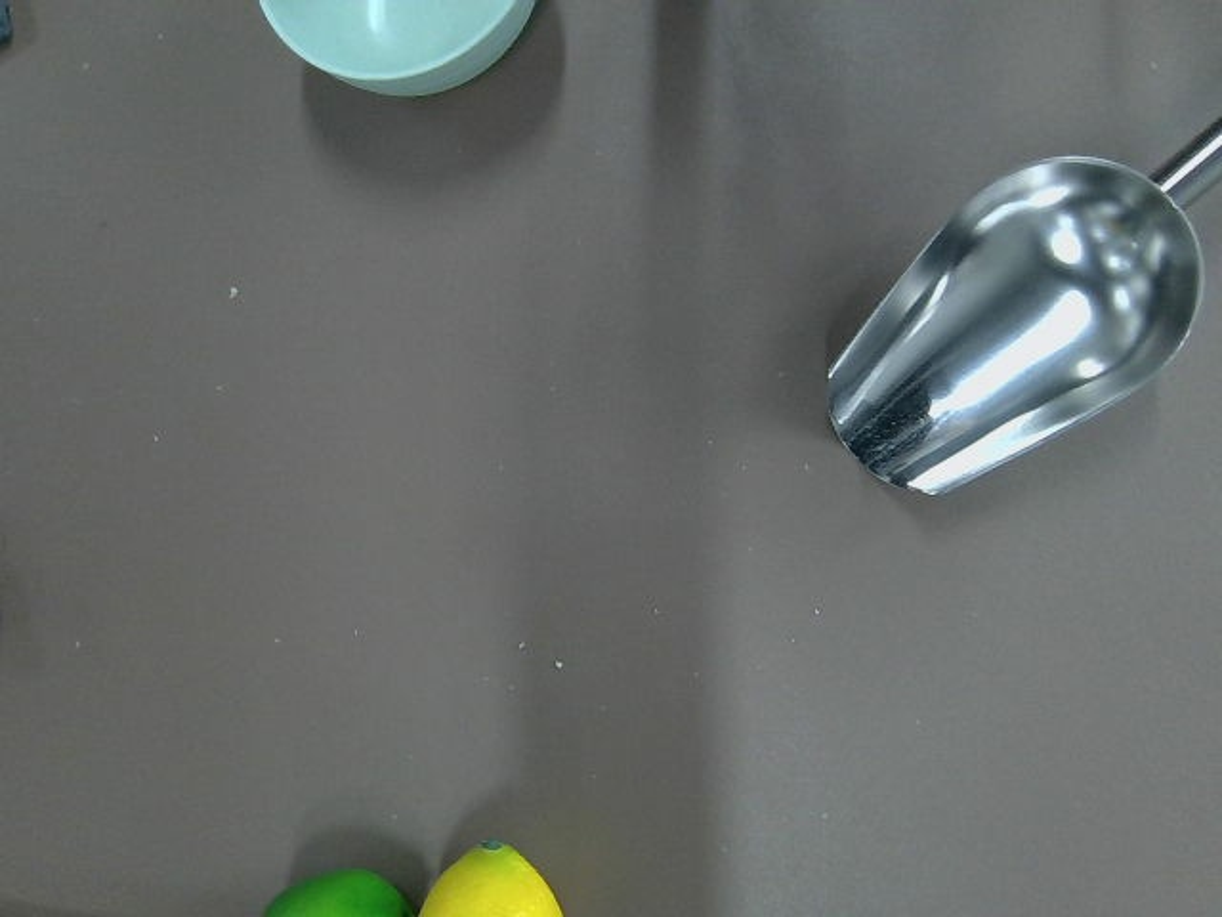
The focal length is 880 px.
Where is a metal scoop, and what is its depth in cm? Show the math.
Pixel: (1054, 295)
Opposite edges: (982, 191), (1100, 410)
Size in the image = sqrt((1100 - 982)**2 + (410 - 191)**2) = 249 px
True size ~ 9.8 cm
Depth = focal length * true size / size in the image = 880 * 9.8 / 249 = 34.6 cm
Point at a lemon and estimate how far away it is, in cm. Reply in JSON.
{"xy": [489, 883], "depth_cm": 36.2}
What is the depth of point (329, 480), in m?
0.430
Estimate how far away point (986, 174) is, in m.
0.385
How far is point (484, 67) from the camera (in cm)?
40.7
